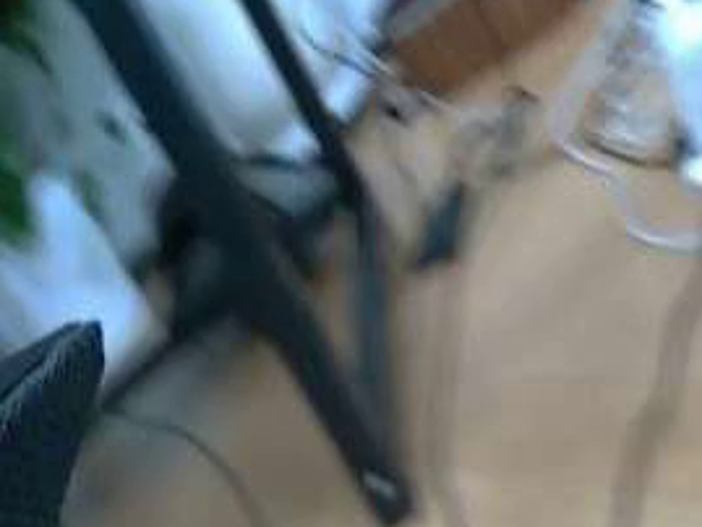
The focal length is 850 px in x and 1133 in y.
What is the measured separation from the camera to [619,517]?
0.807 meters

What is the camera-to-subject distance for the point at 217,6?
2115 millimetres

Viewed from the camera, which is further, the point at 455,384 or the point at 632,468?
the point at 455,384

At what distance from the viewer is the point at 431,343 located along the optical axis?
1.273 m

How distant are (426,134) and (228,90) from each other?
58.5cm

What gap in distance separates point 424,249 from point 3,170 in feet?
3.835

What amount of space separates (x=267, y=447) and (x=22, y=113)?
1.437 metres

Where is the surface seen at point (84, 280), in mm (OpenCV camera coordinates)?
(-706, 38, 2276)

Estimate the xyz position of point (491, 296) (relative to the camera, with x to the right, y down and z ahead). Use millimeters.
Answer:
(209, 38, 1243)

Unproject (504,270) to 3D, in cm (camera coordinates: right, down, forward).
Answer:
(23.3, 0.9, 127.5)

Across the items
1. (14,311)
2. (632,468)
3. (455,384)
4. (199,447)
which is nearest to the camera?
(632,468)

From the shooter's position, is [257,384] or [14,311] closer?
[257,384]

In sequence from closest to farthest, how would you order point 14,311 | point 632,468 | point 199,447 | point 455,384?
1. point 632,468
2. point 455,384
3. point 199,447
4. point 14,311

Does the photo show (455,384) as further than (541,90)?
No

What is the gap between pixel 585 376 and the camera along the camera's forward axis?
0.981m

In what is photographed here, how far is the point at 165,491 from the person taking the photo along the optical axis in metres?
1.542

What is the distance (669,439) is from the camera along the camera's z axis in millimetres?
833

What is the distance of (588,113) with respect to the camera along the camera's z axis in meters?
1.432

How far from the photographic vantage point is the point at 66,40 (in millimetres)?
2464

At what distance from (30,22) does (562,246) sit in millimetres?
1699

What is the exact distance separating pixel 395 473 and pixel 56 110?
1.785 meters

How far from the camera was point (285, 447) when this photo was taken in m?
1.356

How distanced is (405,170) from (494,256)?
0.520 meters
